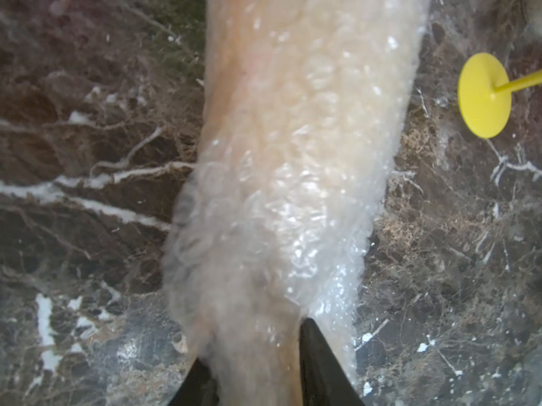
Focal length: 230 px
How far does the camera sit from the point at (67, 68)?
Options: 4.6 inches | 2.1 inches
4.6 inches
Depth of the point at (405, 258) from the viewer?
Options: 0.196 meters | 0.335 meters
0.196 meters
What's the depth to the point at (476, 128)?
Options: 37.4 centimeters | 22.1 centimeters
22.1 centimeters
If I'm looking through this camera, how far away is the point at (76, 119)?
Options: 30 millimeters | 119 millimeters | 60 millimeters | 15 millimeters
119 millimeters
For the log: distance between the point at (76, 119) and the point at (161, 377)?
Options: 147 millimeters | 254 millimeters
147 millimeters
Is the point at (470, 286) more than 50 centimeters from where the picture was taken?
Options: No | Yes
No
